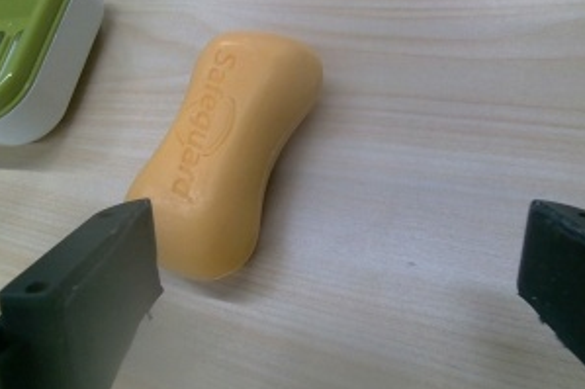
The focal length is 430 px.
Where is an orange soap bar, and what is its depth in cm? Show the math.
Location: (257, 73)
Endpoints: (171, 268), (268, 34)
Size in pixels = sqrt((268 - 171)^2 + (268 - 34)^2) = 253 px
Physical size: about 8.9 cm
Depth = focal length * physical size / size in pixels = 430 * 8.9 / 253 = 15.1 cm
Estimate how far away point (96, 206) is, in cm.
18.0
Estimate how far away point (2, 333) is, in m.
0.061
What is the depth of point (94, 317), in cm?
6.9
